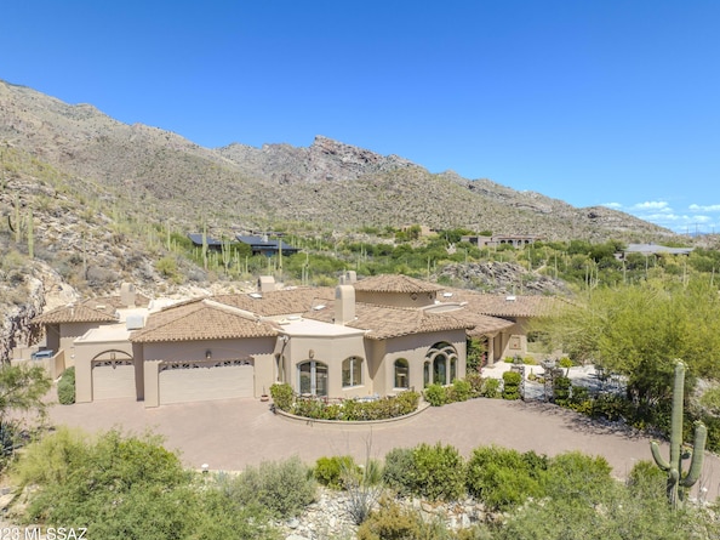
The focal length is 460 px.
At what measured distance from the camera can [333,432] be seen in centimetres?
1773

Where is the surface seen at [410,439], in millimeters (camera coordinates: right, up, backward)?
(1854, -6261, -16877)

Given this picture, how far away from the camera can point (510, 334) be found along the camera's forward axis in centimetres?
3126

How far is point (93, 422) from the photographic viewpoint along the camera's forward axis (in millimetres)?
18267

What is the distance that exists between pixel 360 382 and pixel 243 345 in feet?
19.2

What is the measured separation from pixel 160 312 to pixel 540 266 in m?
60.7

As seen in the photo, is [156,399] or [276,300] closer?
[156,399]

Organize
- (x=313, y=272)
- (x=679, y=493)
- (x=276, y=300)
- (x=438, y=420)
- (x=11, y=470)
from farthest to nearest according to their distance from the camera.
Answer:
(x=313, y=272), (x=276, y=300), (x=438, y=420), (x=11, y=470), (x=679, y=493)

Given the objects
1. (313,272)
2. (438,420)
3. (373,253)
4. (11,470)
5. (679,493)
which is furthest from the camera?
(373,253)

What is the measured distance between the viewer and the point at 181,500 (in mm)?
10222

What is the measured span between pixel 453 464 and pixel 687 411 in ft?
39.4

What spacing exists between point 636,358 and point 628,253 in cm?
7185

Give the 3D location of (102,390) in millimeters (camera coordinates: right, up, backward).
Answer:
(-11960, -5582, -21232)

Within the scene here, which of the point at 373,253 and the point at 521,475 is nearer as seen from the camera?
the point at 521,475

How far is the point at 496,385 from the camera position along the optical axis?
72.5 ft

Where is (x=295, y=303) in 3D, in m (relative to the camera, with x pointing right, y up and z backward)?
(-4.15, -2.19, -29.32)

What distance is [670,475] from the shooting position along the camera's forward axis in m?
10.8

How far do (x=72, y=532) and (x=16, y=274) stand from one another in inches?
1063

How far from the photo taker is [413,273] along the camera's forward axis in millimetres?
62207

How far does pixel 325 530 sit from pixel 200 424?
27.6ft

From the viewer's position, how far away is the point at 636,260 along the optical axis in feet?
244

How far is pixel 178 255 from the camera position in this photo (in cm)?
5045
